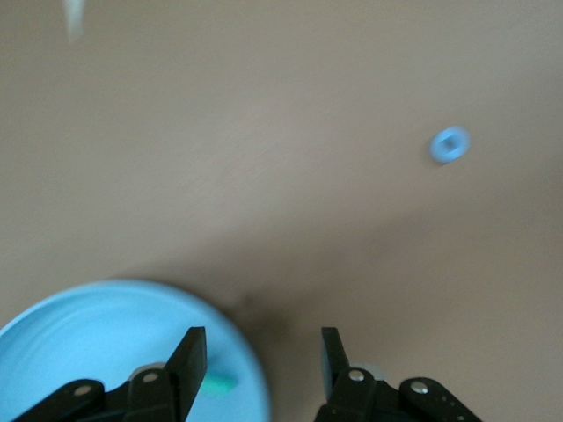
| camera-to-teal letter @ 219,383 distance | 231 millimetres |
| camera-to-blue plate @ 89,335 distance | 234 millimetres |
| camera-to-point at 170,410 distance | 90 millimetres |
